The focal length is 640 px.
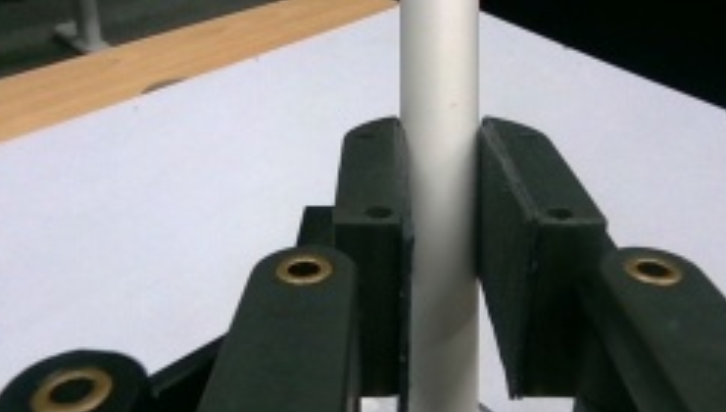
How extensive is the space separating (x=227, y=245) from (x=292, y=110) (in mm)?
118

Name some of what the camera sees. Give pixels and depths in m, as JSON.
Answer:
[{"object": "white pen", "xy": [439, 145], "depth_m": 0.092}]

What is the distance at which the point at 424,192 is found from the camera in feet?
0.311

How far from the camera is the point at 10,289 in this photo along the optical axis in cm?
25.1

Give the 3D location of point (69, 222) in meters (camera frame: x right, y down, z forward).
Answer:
(-0.127, 0.007, 0.283)

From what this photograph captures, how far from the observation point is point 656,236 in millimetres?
309

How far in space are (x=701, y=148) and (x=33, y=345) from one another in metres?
0.363

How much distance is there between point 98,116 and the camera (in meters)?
0.348

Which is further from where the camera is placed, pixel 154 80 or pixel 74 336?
pixel 154 80

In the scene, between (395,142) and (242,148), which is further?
(242,148)

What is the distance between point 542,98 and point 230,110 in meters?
0.196

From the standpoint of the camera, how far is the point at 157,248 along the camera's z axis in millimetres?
275

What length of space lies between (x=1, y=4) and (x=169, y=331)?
6.542ft

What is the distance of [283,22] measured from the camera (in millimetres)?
506

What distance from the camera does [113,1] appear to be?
195.1cm

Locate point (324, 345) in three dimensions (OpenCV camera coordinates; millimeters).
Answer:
(-4, 13, 61)

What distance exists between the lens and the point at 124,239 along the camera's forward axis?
0.277 m
